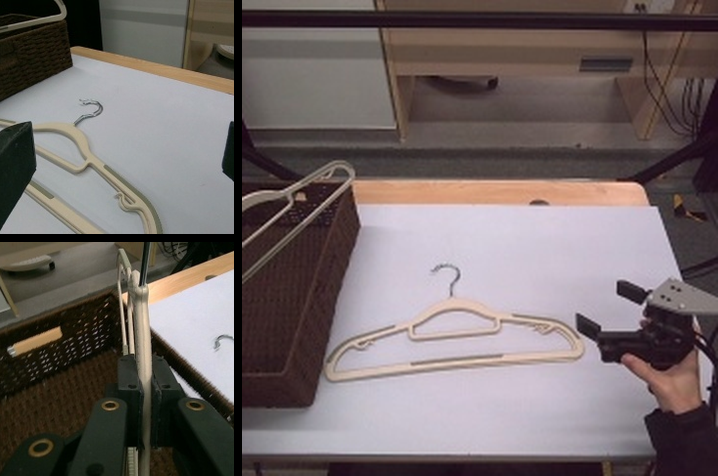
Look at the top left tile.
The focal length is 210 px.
### What's the range from the camera to the spot at pixel (145, 95)?
around 17.1 inches

### What's the distance between the spot at pixel (123, 115) and the spot at pixel (33, 118)?
around 6.8 inches

### How far from the spot at pixel (225, 73) is the spot at pixel (145, 95)?
around 59.2 inches

### Give me the range from the camera to the spot at pixel (59, 140).
around 13.7 inches

### The spot at pixel (33, 118) is how far from the camera?
around 15.8 inches

### Which is nearer in depth, the spot at pixel (123, 54) or the spot at pixel (123, 115)?
the spot at pixel (123, 115)

### How far is the spot at pixel (43, 203) away from the spot at pixel (123, 54)?
around 65.6 inches

